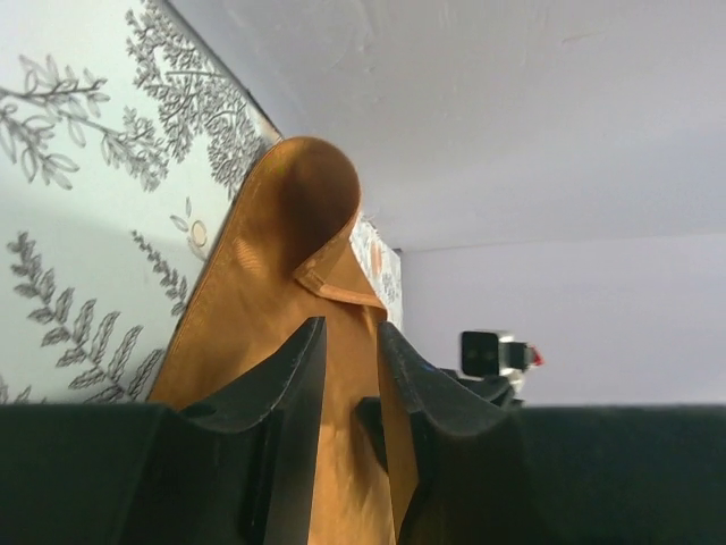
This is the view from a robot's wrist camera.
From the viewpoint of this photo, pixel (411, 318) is 72.8 cm away.
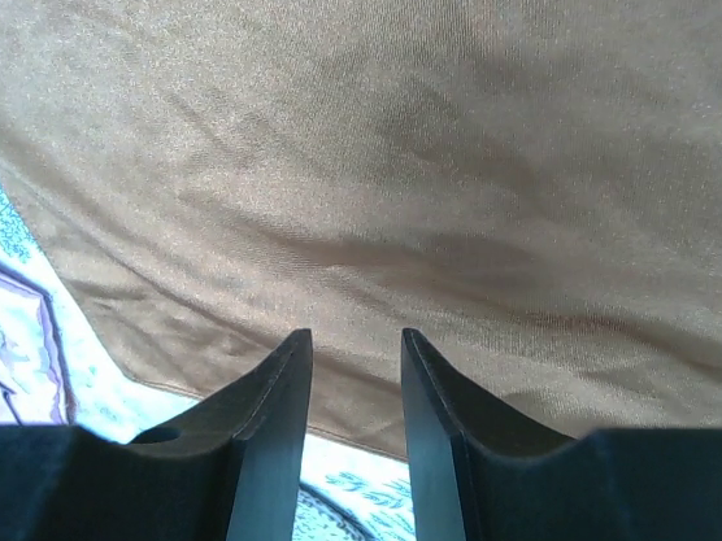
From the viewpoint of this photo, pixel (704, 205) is 11.6 cm away.
